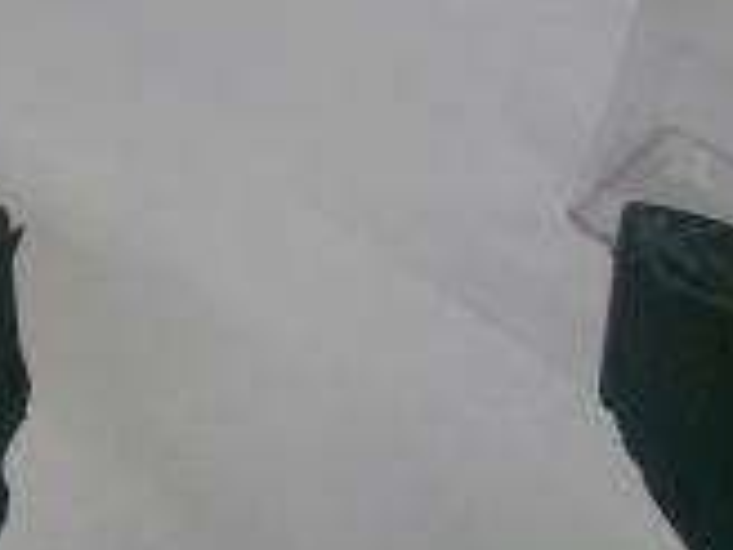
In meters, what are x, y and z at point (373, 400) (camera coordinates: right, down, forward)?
(0.001, 0.028, 0.228)

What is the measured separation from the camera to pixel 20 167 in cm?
26.4

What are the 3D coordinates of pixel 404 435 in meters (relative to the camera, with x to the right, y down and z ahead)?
(0.008, 0.036, 0.224)

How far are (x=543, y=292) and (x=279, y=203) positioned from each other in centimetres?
7.3

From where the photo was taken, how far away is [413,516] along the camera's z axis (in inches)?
8.29

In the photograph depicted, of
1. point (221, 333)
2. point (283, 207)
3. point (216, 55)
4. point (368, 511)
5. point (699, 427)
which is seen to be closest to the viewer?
point (699, 427)

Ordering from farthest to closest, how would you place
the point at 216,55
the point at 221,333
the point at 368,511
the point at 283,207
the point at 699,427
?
the point at 216,55
the point at 283,207
the point at 221,333
the point at 368,511
the point at 699,427

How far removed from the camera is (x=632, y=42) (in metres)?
0.230

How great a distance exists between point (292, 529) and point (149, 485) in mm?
32

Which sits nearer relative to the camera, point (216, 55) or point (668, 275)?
point (668, 275)

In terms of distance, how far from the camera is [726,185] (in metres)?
0.237

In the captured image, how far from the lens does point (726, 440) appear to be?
85mm

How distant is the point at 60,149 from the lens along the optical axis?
271mm

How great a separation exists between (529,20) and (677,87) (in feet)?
0.396

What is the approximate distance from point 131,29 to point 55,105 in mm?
45

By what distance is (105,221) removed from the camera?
0.836 feet

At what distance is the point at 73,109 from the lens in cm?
28.3

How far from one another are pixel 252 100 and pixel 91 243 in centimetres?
7.5

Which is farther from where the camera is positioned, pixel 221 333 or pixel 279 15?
pixel 279 15

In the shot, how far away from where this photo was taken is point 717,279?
88 millimetres

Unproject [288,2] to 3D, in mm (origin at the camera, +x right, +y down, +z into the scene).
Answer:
(-28, -95, 333)

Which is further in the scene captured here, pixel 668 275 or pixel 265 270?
pixel 265 270

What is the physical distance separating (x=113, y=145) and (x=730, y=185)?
16.2cm
